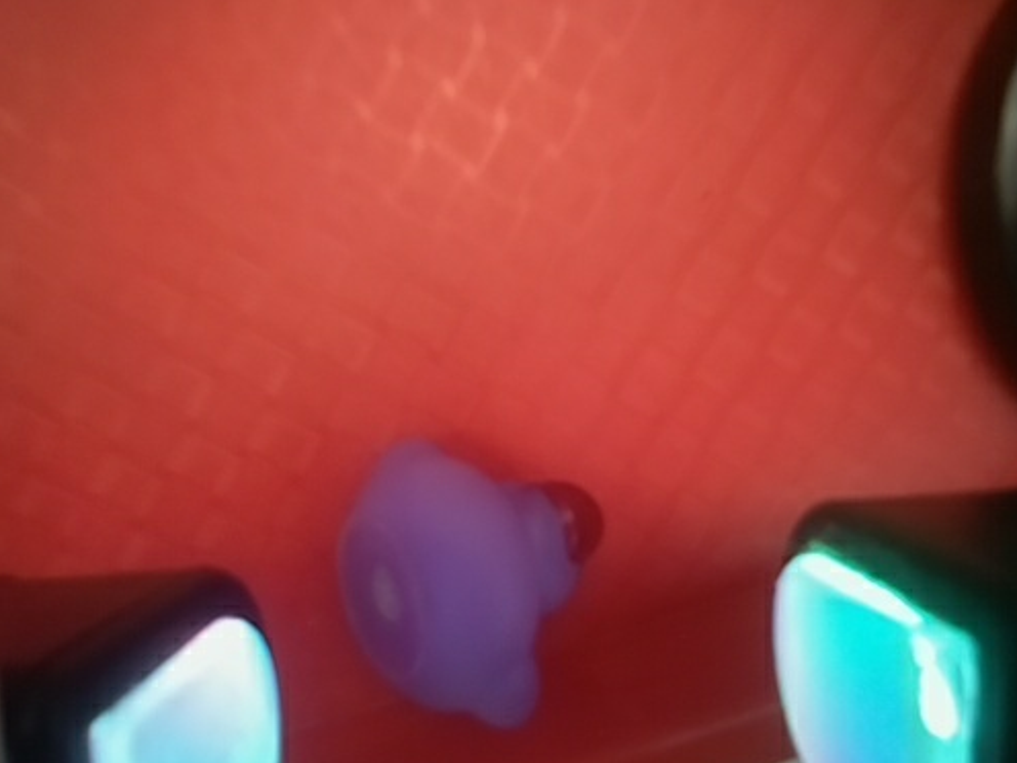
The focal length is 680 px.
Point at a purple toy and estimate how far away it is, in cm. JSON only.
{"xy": [450, 577], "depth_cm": 7.4}
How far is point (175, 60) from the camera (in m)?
0.086
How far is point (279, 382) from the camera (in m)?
0.091
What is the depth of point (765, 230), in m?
0.097
